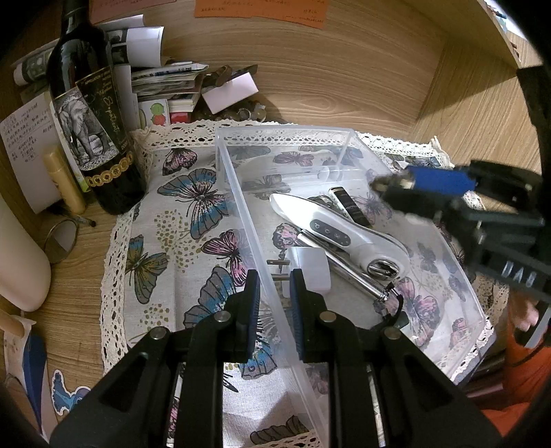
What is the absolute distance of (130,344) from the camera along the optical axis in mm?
116

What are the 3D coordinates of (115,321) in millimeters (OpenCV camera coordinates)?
(-132, 82, 123)

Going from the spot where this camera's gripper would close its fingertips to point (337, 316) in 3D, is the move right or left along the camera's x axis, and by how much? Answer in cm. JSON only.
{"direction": "right", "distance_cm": 2.5}

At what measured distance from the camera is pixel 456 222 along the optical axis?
7.7 centimetres

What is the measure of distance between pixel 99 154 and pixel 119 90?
7.2 centimetres

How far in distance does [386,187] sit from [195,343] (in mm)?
133

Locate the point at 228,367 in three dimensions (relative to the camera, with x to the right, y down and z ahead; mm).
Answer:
(-34, 105, 124)

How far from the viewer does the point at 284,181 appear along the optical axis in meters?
0.255

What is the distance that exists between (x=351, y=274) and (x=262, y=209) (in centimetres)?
11.1

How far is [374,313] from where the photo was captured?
0.165m

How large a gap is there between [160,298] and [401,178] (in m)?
0.205

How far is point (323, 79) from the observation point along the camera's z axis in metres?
0.314

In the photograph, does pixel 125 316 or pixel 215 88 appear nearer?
pixel 125 316

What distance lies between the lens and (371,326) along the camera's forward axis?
0.157 meters

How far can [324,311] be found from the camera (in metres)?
0.079

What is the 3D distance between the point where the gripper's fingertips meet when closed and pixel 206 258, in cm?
7.6

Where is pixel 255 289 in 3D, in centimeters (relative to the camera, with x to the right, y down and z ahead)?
(-1.0, 3.2, 9.6)

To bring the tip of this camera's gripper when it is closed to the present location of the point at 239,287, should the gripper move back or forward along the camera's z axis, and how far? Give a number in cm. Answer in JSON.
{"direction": "forward", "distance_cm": 3.6}

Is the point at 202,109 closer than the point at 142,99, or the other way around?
the point at 142,99

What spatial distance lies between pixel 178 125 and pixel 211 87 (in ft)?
0.229

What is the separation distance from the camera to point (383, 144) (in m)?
0.358

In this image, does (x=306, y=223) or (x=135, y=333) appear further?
(x=306, y=223)

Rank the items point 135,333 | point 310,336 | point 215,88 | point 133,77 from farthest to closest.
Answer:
point 215,88
point 133,77
point 135,333
point 310,336

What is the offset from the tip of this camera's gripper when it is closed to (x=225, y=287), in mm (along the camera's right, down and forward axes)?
(-40, 18, 34)

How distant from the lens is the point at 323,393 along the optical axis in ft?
0.389

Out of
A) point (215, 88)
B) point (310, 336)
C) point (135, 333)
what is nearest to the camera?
point (310, 336)

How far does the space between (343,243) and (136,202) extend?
22.7 cm
